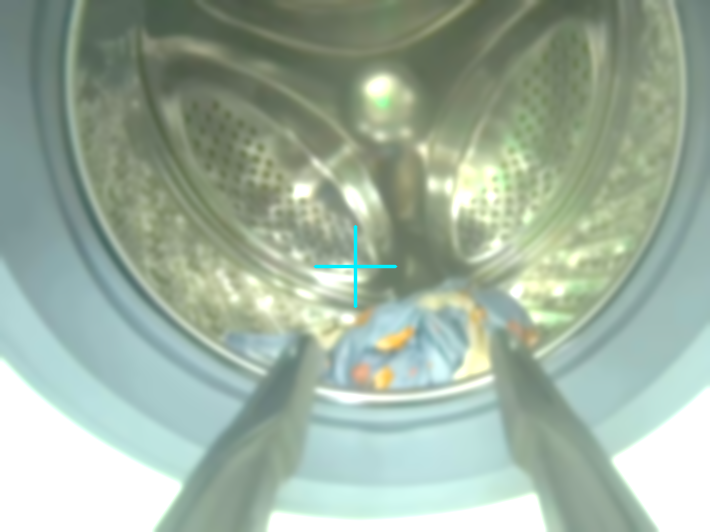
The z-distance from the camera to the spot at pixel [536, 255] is 0.49 m.
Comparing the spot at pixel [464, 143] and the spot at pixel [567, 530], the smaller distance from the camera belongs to the spot at pixel [567, 530].
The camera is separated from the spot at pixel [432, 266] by 0.52 m.
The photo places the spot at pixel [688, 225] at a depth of 0.18 m.
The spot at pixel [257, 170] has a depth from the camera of 0.49 m.
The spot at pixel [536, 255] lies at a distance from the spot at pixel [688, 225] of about 0.32 m.
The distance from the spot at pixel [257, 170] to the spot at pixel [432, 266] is 0.22 m.
